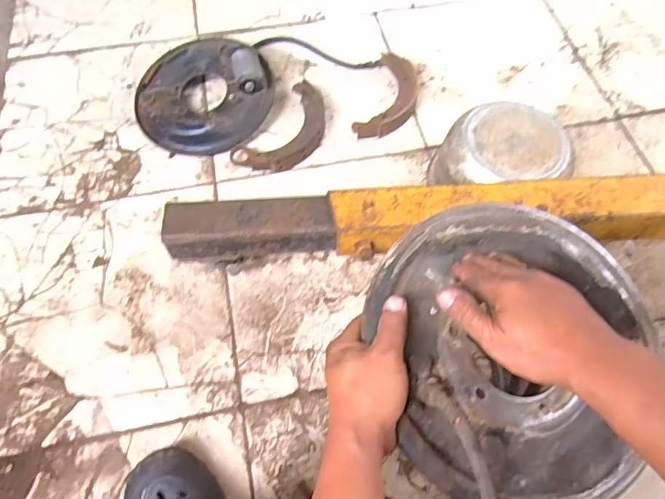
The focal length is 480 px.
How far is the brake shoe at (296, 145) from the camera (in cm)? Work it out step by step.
Edge pixels: (313, 85), (237, 165)
Real size parallel to the image plane ~ 21.1 cm
Size in the image = sqrt((313 - 237)**2 + (165 - 85)**2) = 110 px
Distance = focal length * real size / size in the image = 480 * 21.1 / 110 = 92.1 cm
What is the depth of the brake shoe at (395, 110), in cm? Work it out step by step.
Edge pixels: (395, 54), (360, 139)
Real size parallel to the image plane ~ 18.4 cm
Size in the image = sqrt((395 - 360)**2 + (139 - 54)**2) = 92 px
Distance = focal length * real size / size in the image = 480 * 18.4 / 92 = 96.0 cm
